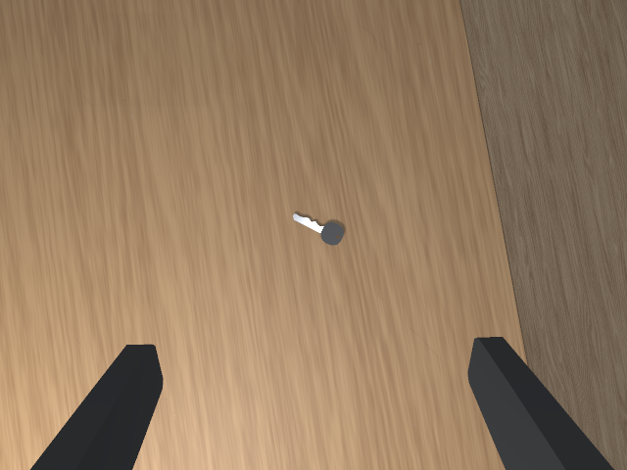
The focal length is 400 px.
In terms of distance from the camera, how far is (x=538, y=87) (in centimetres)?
129.2

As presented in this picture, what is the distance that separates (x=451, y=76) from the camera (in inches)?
15.93

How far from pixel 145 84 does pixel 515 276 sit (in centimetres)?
121.7

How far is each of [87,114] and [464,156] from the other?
0.40 m

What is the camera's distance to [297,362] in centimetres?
40.3

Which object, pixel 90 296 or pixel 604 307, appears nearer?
pixel 90 296

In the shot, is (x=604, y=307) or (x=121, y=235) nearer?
(x=121, y=235)

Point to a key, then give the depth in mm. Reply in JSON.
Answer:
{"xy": [324, 231], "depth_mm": 403}

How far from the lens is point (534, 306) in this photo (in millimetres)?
1265

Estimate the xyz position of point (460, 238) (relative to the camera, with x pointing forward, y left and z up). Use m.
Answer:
(0.397, -0.147, -0.003)

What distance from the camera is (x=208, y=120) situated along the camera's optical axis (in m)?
0.42

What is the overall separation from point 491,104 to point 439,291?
1120mm

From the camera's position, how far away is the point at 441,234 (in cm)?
39.9

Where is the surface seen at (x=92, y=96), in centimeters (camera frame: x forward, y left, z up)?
(42.9, 23.7, 14.9)

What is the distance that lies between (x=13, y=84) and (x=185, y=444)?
42.7 cm

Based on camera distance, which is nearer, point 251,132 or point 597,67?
point 251,132

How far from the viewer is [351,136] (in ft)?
1.34

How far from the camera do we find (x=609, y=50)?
1282 mm
